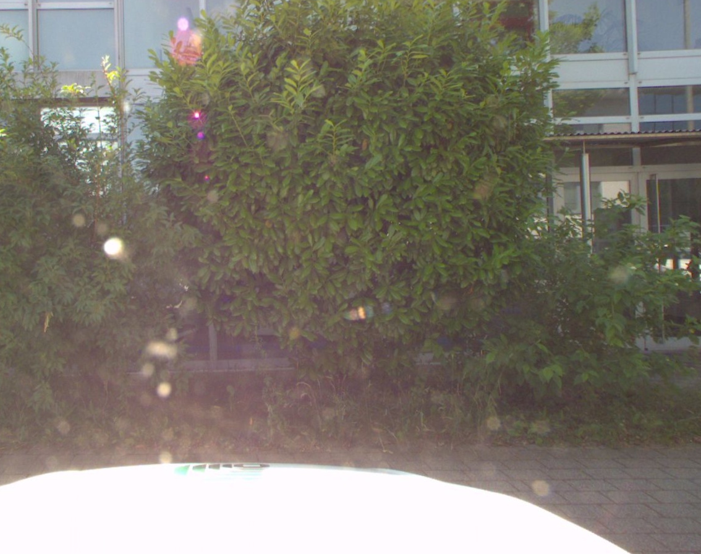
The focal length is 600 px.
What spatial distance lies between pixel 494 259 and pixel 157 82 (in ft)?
9.11

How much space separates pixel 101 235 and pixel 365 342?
7.45 ft

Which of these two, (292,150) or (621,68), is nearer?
(292,150)

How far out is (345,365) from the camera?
4.93 meters

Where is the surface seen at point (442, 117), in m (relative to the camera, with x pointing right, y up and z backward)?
(0.60, 1.10, -4.35)

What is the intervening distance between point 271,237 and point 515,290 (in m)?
2.37

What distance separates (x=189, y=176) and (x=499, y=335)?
274cm

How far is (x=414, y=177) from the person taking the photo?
441 cm

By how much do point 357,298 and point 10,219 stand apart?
2565 mm

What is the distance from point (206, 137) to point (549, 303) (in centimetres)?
294

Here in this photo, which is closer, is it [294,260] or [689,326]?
[294,260]

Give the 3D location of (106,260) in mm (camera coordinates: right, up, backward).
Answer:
(-1681, 101, -3864)

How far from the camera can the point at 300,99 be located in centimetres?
409

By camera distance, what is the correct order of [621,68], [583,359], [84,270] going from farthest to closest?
[621,68] → [583,359] → [84,270]

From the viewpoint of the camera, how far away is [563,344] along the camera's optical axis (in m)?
5.39

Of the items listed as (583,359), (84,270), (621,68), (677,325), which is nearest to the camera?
(84,270)

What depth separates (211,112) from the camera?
4.24 metres

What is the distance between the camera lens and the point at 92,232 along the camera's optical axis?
4.36 m

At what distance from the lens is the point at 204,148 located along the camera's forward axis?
14.3 ft

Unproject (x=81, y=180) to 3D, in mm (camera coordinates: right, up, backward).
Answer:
(-1989, 695, -4103)

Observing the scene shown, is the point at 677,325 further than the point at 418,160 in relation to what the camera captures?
Yes

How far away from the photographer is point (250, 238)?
14.4 feet

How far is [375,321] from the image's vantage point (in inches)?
186
